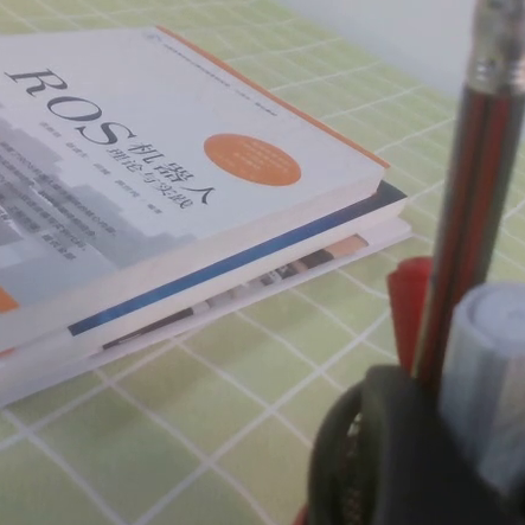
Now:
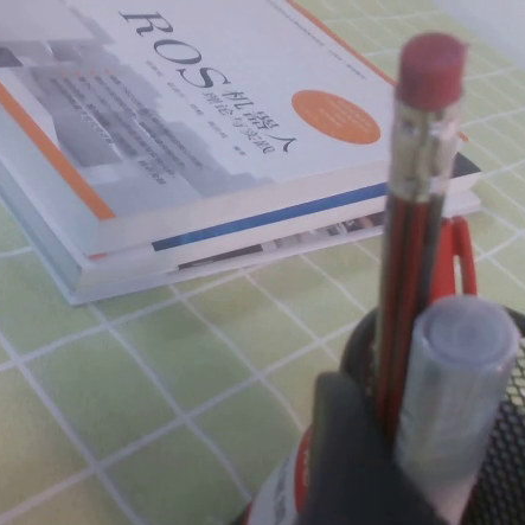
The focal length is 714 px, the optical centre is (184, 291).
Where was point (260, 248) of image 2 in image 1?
[190, 311]
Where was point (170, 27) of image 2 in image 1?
[63, 84]
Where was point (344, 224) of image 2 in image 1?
[277, 271]
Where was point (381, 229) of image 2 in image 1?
[317, 270]
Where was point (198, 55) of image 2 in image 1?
[98, 109]
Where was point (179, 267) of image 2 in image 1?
[103, 347]
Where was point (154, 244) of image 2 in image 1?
[71, 328]
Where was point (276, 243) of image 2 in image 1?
[208, 303]
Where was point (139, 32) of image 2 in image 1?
[29, 92]
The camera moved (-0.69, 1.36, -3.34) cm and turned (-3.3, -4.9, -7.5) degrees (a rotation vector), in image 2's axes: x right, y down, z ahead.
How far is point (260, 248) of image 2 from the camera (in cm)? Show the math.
In image 1: (190, 311)
Lens distortion: small
With the camera's turn undone = (190, 311) rotated by (3.3, 4.9, 7.5) degrees = (251, 275)
Parallax in y = 275 - 248 = 27 px
Pixels from centre = 275 - 291 = -16 px
Depth = (focal length · move down - pixels from centre · move ahead) / parallax = (714 · 1.36 - (-16) · (-3.34)) / 27 = (971.04 - 53.44) / 27 = 917.6 / 27 = 34.0 cm
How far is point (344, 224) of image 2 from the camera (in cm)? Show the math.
In image 1: (277, 271)
Lens distortion: small
With the camera's turn undone = (277, 271) rotated by (3.3, 4.9, 7.5) degrees = (345, 246)
Parallax in y = 246 - 224 = 22 px
Pixels from centre = 246 - 291 = -45 px
Depth = (focal length · move down - pixels from centre · move ahead) / parallax = (714 · 1.36 - (-45) · (-3.34)) / 22 = (971.04 - 150.3) / 22 = 820.74 / 22 = 37.3 cm
